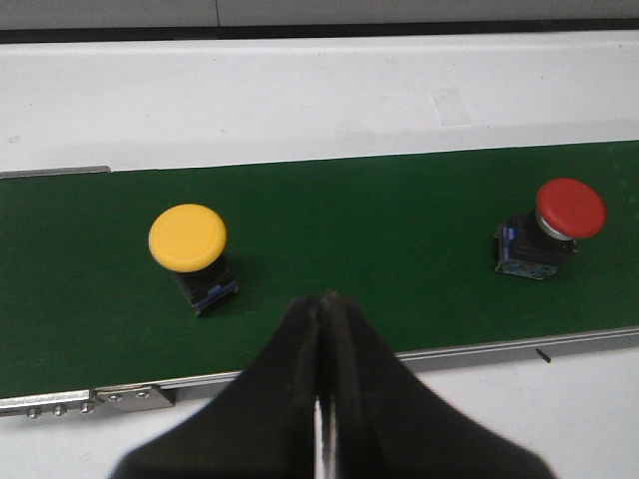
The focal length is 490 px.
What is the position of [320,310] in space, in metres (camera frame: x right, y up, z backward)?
(0.000, -0.019, -0.102)

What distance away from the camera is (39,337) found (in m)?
0.293

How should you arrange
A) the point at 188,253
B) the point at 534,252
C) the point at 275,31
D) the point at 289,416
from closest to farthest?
1. the point at 289,416
2. the point at 188,253
3. the point at 534,252
4. the point at 275,31

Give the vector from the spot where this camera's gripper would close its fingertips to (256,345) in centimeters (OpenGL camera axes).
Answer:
(-3.9, -4.4, -18.5)

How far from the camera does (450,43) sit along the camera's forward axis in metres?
0.542

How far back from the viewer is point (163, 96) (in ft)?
1.553

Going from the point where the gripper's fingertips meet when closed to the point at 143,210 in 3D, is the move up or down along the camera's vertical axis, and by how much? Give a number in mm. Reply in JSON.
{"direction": "up", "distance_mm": 39}

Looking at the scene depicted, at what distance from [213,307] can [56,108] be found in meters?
0.275

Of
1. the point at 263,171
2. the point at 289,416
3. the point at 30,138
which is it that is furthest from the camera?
the point at 30,138

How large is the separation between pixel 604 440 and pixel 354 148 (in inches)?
12.05

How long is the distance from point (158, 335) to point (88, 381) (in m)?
0.044

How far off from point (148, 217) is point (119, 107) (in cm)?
17.6

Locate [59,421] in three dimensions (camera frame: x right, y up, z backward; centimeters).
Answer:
(-17.7, -13.7, -33.8)

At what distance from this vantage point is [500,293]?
331mm

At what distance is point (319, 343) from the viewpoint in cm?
9.2

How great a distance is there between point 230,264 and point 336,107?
0.750ft

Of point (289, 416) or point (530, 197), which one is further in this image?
point (530, 197)

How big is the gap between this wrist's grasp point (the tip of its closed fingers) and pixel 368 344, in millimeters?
32

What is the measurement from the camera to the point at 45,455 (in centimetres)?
32.7

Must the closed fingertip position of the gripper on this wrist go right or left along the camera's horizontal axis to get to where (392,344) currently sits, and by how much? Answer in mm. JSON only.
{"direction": "right", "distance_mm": 46}

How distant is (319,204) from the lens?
354 mm

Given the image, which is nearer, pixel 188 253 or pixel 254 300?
pixel 188 253

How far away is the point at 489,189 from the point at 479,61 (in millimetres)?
226

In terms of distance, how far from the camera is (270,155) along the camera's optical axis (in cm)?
45.3

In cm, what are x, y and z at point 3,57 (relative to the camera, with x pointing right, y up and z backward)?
(-30.4, 15.6, -47.7)

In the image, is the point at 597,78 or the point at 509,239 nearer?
the point at 509,239

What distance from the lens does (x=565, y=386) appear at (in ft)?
1.239
